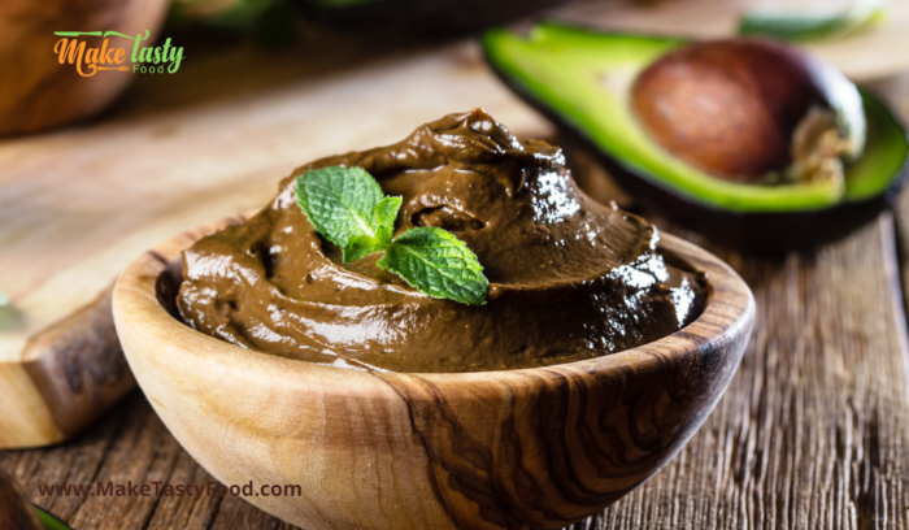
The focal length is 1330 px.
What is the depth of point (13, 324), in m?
0.264
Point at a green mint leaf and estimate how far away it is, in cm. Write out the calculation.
Position in the image: (436, 265)
Edge pixels: (391, 243), (488, 289)
Apparent size = √((488 − 391)² + (289 − 243)²) = 107 px
Actual size ≈ 1.7 cm
Distance from the camera = focal length × actual size / apparent size = 1330 × 1.7 / 107 = 21.1 cm
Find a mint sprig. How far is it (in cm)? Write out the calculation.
Position in the image: (374, 231)
Edge pixels: (298, 177), (485, 295)
Apparent size = √((485 − 298)² + (295 − 177)²) = 221 px
Actual size ≈ 3.6 cm
Distance from the camera = focal length × actual size / apparent size = 1330 × 3.6 / 221 = 21.7 cm
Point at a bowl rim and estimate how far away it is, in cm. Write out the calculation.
Position in the image: (643, 357)
Edge pixels: (113, 311), (747, 326)
Apparent size = √((747 − 113)² + (326 − 311)²) = 634 px
Actual size ≈ 10.2 cm
Distance from the camera = focal length × actual size / apparent size = 1330 × 10.2 / 634 = 21.4 cm
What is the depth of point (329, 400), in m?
0.192
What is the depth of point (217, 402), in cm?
19.9
